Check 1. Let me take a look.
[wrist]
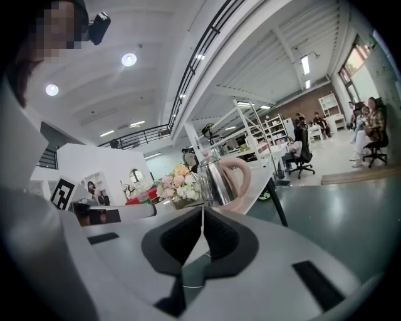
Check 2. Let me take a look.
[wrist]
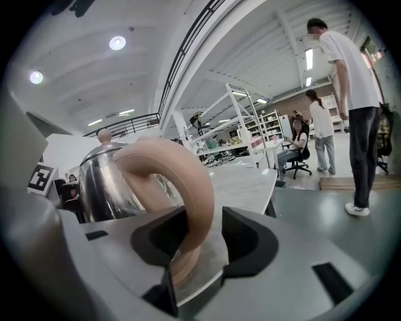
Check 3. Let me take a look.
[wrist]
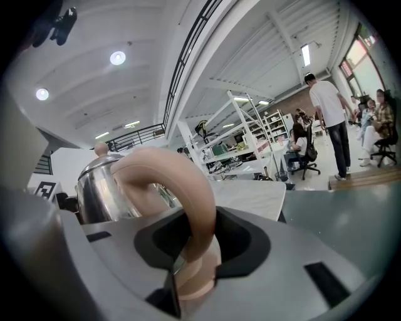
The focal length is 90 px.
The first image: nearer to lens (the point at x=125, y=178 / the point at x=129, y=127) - the point at x=125, y=178
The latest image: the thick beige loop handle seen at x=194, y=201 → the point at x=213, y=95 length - 11.4 feet
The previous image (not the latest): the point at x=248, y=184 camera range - 0.9 feet
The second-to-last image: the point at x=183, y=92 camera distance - 6.7 feet
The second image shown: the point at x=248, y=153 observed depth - 8.0 feet
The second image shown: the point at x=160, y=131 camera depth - 16.0 feet
